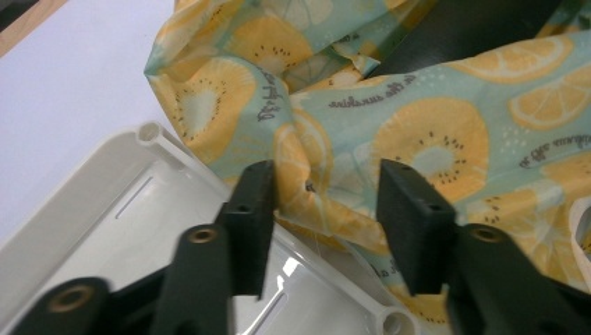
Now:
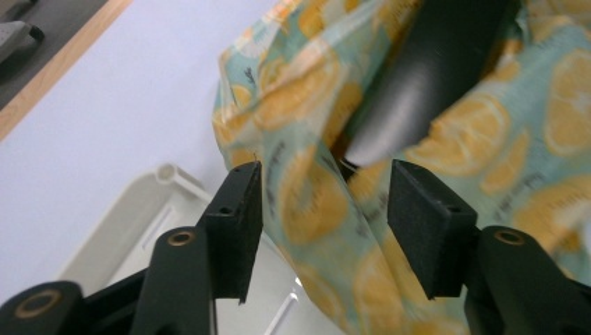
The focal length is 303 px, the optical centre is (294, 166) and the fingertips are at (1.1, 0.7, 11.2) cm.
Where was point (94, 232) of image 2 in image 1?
[57, 193]
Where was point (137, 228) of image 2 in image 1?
[110, 195]
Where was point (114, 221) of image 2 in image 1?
[84, 183]
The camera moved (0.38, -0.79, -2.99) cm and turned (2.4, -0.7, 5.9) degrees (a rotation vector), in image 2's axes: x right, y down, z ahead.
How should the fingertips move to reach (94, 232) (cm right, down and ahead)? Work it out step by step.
Same point in image 1: (57, 193)
Lens distortion: small
With the camera's turn undone = (57, 193) rotated by (-2.4, 0.7, -5.9) degrees = (66, 230)
Disparity in x = 66 − 94 = -28 px
Pixels from centre = 66 − 294 = -228 px
Depth = (focal length × move right − pixels from centre × move ahead) ÷ disparity = (303 × 0.38 − (-228) × (-2.99)) ÷ (-28) = (115.14 − 681.72) ÷ (-28) = -566.58 ÷ (-28) = 20.2 cm
Right of the camera ≈ -13.5 cm
Down from the camera ≈ 4.4 cm
Offset = (right, down, depth) − fingertips = (-13.5, 4.4, 20.2) − (1.1, 0.7, 11.2) = (-14.6, 3.7, 9.0) cm
Between the fingers? no
